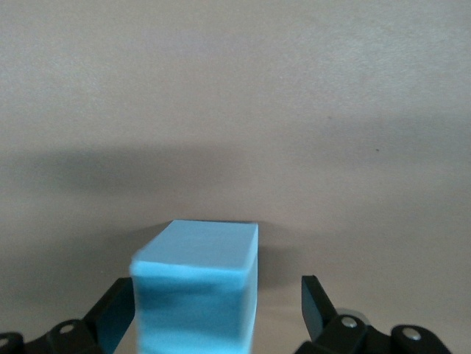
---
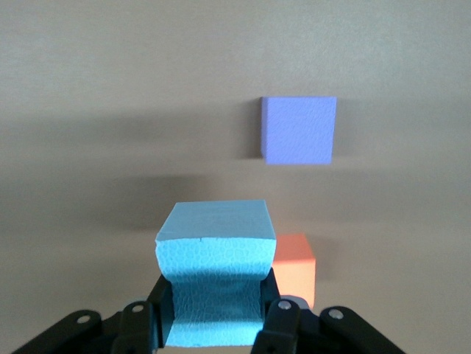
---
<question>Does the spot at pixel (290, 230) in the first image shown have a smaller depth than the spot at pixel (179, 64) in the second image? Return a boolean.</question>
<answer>true</answer>
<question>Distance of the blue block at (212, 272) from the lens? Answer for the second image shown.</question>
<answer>14.1 cm</answer>
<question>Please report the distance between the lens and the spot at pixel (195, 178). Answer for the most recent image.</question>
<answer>32.2 cm</answer>
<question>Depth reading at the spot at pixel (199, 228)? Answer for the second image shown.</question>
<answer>14.8 cm</answer>
